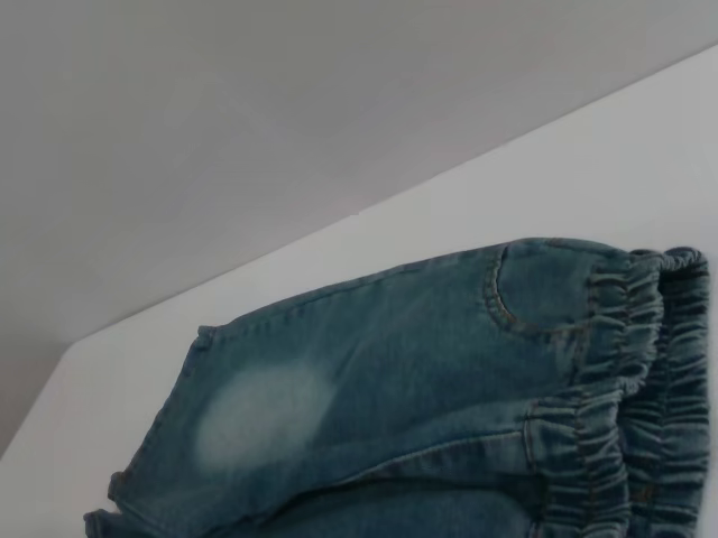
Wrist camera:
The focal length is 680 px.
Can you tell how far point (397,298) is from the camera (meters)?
Roughly 0.487m.

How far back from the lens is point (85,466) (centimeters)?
Roughly 70.4cm.

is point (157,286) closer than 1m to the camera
Yes.

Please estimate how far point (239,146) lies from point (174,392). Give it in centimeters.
Roughly 24.2cm.

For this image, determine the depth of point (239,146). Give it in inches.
Roughly 23.7in.

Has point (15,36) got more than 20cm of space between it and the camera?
Yes.

